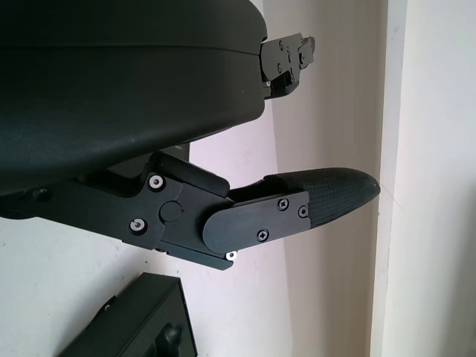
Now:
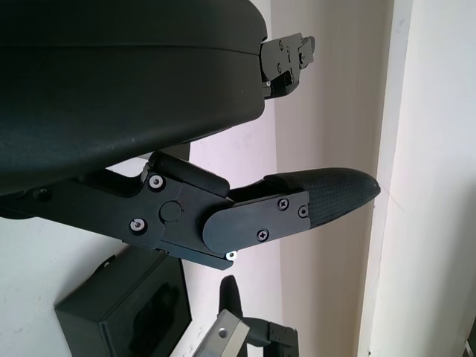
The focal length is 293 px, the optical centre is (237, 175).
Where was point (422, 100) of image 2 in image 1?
[422, 105]
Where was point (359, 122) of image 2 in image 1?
[359, 130]
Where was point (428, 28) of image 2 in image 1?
[424, 33]
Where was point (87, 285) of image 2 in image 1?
[88, 332]
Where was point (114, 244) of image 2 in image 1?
[114, 283]
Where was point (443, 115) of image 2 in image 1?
[444, 120]
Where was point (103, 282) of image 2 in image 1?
[105, 329]
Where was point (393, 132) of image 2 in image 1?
[394, 140]
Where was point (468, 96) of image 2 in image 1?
[468, 99]
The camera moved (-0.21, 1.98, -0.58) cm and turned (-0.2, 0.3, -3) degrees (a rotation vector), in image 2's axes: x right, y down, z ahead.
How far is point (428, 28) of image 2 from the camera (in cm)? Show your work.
In image 1: (424, 33)
Lens distortion: small
With the camera's turn undone = (424, 33) rotated by (0.2, -0.3, 3) degrees = (429, 42)
Parallax in y = 42 - 28 = 14 px
Pixels from centre = 42 - 175 = -133 px
Depth = (focal length * move down - pixels from centre * move ahead) / parallax = (293 * 1.98 - (-133) * (-0.58)) / 14 = (580.14 - 77.14) / 14 = 503 / 14 = 35.9 cm
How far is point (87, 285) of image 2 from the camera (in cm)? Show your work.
In image 1: (88, 332)
Lens distortion: small
With the camera's turn undone = (88, 332) rotated by (0.2, -0.3, 3) degrees = (78, 323)
Parallax in y = 323 - 285 = 38 px
Pixels from centre = 323 - 175 = 148 px
Depth = (focal length * move down - pixels from centre * move ahead) / parallax = (293 * 1.98 - 148 * (-0.58)) / 38 = (580.14 - (-85.84)) / 38 = 665.98 / 38 = 17.5 cm
